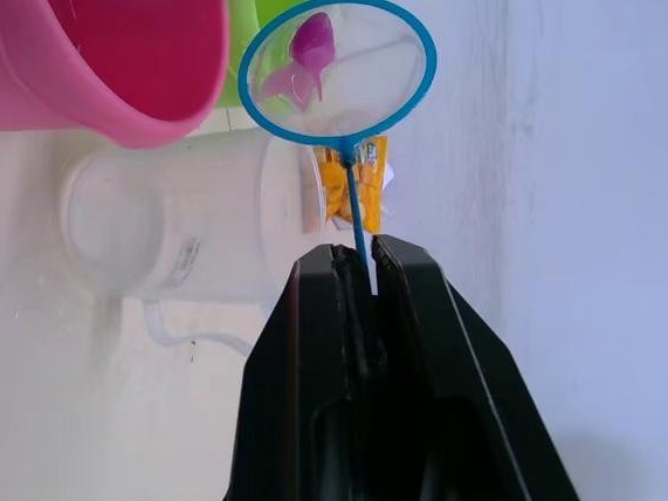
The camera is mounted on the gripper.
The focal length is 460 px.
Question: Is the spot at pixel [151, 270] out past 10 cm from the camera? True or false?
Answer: true

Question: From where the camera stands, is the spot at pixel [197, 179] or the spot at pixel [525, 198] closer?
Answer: That would be the spot at pixel [197, 179].

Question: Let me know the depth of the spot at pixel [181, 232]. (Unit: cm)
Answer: I'd say 20.0 cm.

